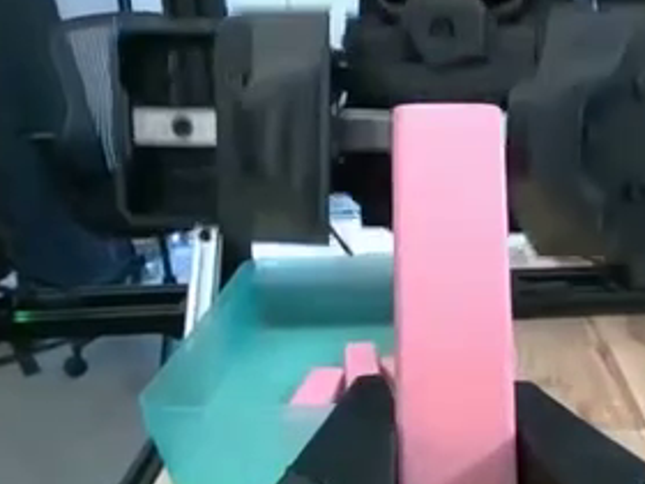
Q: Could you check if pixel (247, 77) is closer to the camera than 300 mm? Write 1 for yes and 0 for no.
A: 1
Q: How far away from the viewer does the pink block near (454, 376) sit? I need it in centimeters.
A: 8.7 cm.
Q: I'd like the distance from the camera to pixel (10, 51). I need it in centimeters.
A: 258.0 cm.
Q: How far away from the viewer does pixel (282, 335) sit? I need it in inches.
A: 25.7 in.
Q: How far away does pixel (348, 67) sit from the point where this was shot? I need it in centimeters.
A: 20.4 cm.
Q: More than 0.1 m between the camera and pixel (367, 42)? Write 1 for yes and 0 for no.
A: 1
